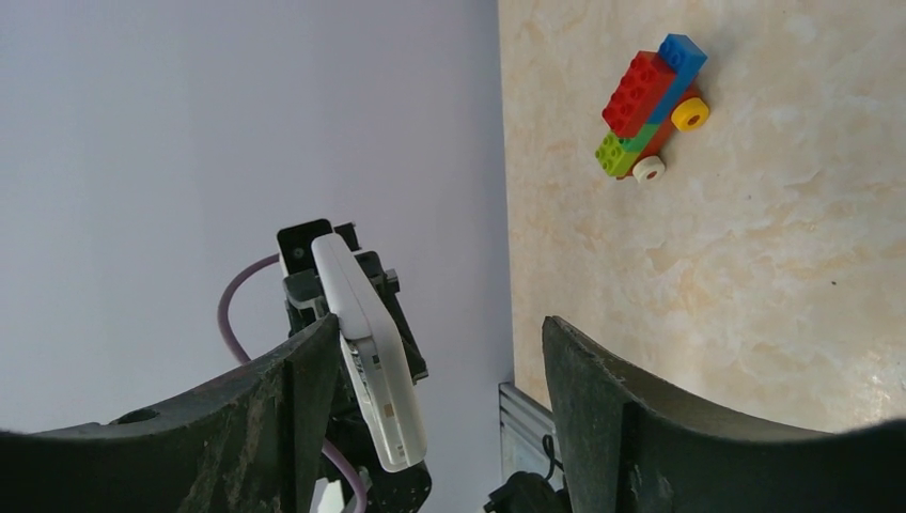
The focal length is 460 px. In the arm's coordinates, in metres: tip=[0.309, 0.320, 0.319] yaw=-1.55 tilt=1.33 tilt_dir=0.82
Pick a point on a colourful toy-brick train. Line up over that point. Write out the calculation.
Colourful toy-brick train: at (655, 106)
Going straight down, the gripper lands at: (440, 323)
Offset right in the picture ≈ -0.179 m, ignoring height (the point only appears right of the landing spot because of the viewpoint)
Offset up in the picture ≈ 0.119 m
Picture right, in the arm's axes = (cos(yaw), sin(yaw)) = (cos(-1.55), sin(-1.55)) = (0.021, -1.000)
Picture up, in the arm's axes = (-sin(yaw), cos(yaw)) = (1.000, 0.021)
Move = offset right × picture right + offset up × picture up = -0.179 × (0.021, -1.000) + 0.119 × (1.000, 0.021) = (0.115, 0.181) m
Goal = tip + move = (0.309, 0.320) + (0.115, 0.181) = (0.424, 0.501) m
Length of the move = √(0.115² + 0.181²) = 0.214 m
Already lined up (within 0.02 m)? 0.214 ≥ 0.02, so no
